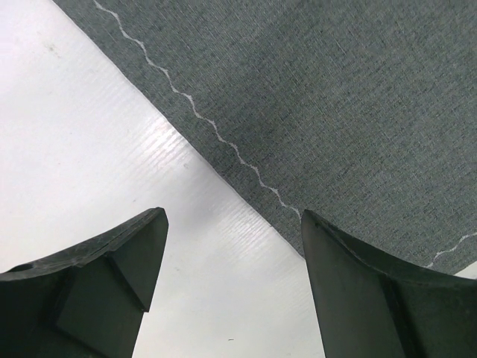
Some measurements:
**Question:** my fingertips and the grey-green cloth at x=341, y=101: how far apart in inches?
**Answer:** 4.5 inches

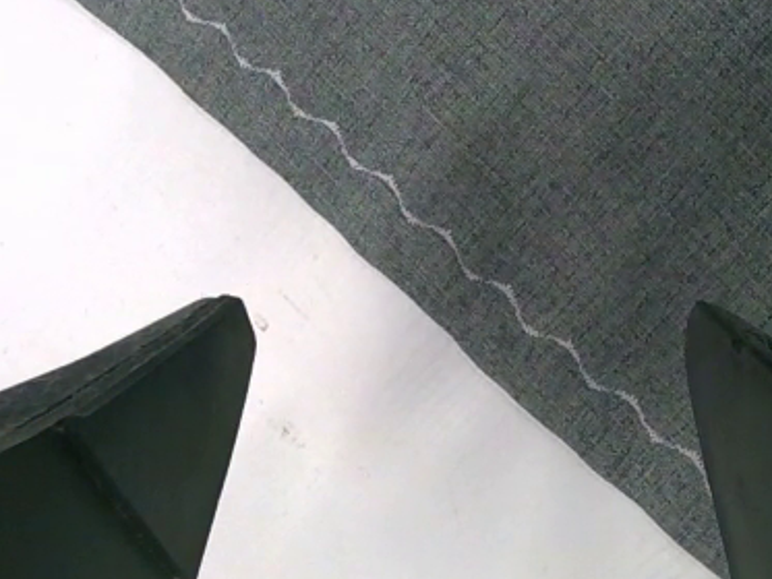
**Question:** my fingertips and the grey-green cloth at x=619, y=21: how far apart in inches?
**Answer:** 3.8 inches

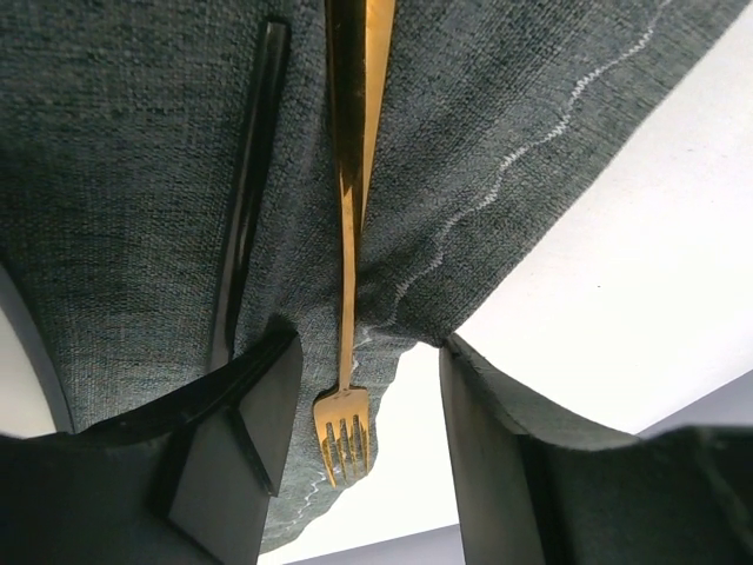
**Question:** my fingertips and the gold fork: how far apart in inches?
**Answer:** 3.7 inches

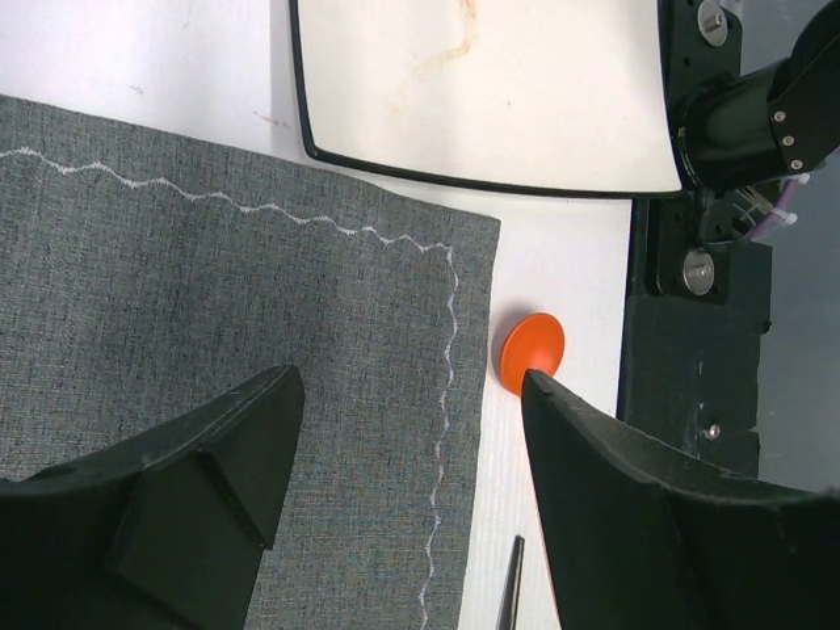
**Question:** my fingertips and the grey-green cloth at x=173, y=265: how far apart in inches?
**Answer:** 4.4 inches

